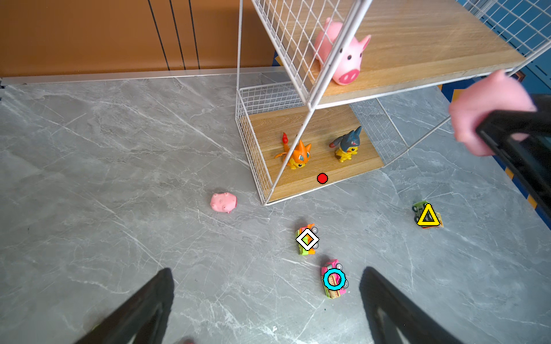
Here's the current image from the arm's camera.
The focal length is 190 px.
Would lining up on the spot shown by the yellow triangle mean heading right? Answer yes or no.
Yes
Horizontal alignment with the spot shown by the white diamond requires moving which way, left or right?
Right
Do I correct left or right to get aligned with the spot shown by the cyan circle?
Right
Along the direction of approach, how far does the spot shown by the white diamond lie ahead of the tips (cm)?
17.9 centimeters
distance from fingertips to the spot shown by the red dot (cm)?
32.3 centimeters
